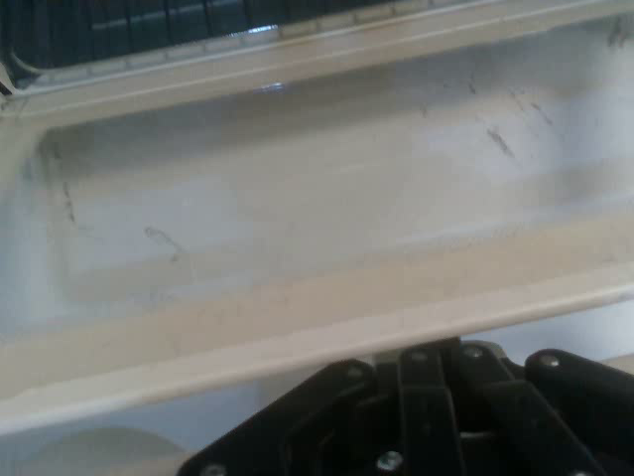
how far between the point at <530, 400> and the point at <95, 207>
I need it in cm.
About 30.9 centimetres
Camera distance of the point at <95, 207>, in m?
About 0.363 metres
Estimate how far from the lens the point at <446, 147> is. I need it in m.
About 0.358 metres
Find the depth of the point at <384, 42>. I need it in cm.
About 35.0 centimetres
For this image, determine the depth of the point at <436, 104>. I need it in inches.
About 14.4 inches
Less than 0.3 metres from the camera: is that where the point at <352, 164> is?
No
